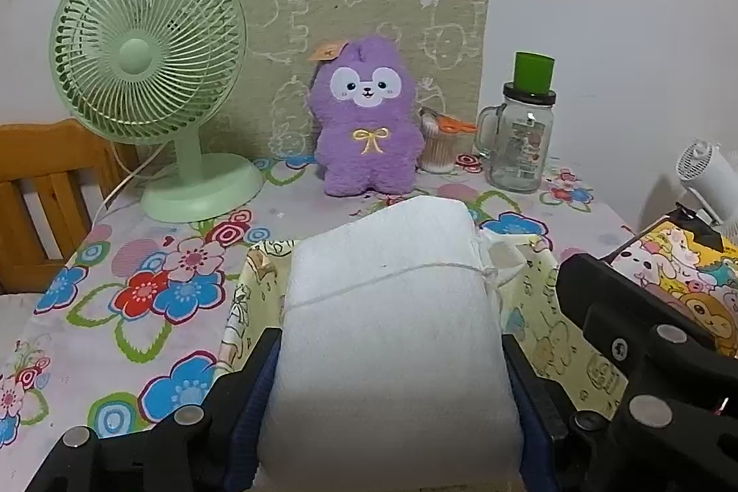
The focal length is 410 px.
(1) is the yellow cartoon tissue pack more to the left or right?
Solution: right
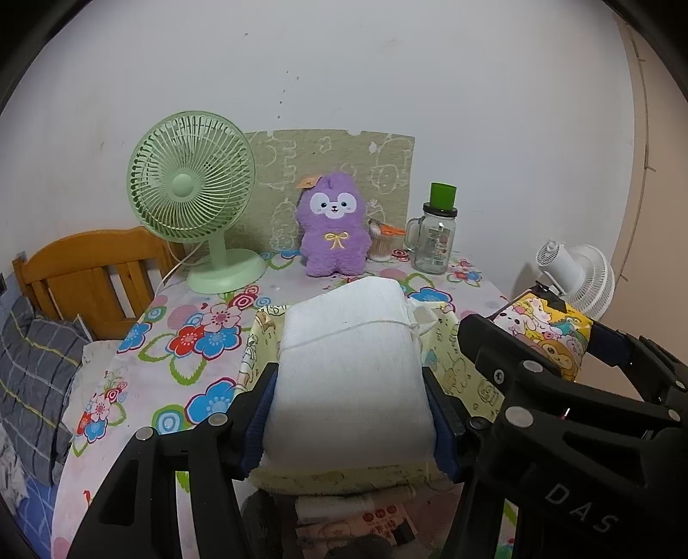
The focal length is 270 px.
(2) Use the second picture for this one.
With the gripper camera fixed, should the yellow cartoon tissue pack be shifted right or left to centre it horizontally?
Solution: left
